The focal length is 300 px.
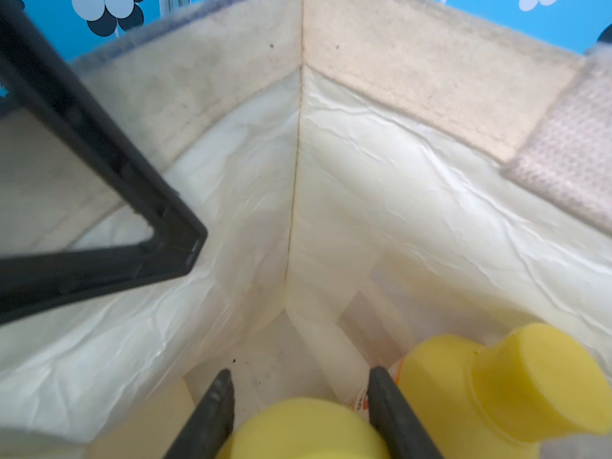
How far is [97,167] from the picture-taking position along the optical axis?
2.47 inches

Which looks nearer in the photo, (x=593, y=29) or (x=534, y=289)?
(x=534, y=289)

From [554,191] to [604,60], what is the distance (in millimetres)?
34

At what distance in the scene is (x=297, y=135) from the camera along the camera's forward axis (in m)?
0.137

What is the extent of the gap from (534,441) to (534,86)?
0.110 metres

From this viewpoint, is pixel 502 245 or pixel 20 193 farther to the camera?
pixel 502 245

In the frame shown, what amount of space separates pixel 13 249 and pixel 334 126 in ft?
0.344

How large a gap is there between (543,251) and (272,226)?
0.390 ft

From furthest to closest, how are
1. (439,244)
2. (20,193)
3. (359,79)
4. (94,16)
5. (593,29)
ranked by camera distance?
(94,16), (593,29), (439,244), (359,79), (20,193)

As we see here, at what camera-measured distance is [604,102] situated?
8.2 cm

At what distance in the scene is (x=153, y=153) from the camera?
8.0 cm

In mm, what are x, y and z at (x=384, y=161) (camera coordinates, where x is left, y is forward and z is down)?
(-30, 119, -25)

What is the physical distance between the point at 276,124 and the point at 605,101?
0.099 meters

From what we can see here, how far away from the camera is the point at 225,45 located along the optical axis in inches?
3.28

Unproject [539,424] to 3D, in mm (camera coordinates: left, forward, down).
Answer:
(-73, 102, 57)

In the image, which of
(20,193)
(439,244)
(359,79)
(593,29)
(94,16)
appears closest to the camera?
(20,193)

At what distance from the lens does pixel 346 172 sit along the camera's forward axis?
135mm

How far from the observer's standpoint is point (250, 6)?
0.270 feet

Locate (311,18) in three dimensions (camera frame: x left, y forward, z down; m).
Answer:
(-0.002, 0.099, -0.066)

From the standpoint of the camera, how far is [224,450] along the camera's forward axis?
76mm

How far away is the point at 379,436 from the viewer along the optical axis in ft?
0.260

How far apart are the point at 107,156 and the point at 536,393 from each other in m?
0.134

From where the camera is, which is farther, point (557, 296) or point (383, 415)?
point (557, 296)
